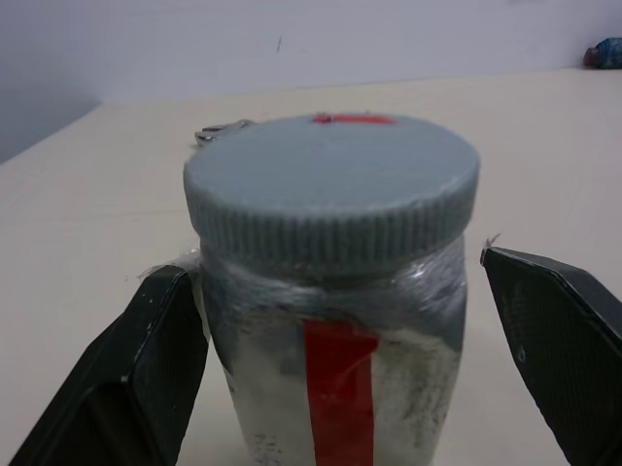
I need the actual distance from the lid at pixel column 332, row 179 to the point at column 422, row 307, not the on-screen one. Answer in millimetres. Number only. 29
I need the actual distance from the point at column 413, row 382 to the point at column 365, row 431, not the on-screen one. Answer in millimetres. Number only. 14
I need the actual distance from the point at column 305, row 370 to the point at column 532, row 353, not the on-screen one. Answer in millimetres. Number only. 48
